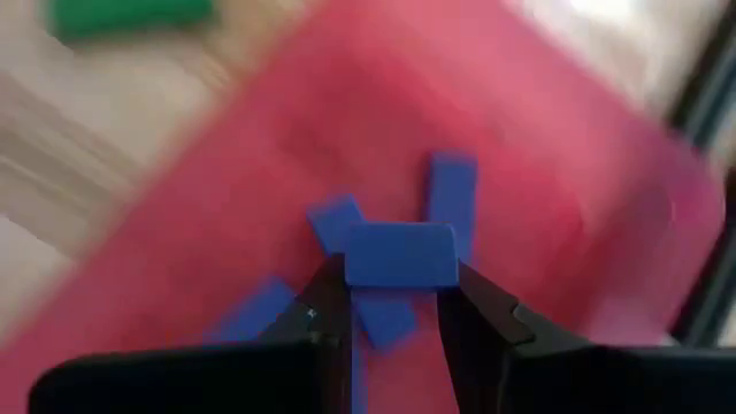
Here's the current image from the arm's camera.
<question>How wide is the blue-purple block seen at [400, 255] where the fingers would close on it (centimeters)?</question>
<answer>1.3 centimeters.</answer>
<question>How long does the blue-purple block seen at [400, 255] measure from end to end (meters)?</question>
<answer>0.024 meters.</answer>
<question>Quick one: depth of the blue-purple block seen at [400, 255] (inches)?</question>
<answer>3.1 inches.</answer>
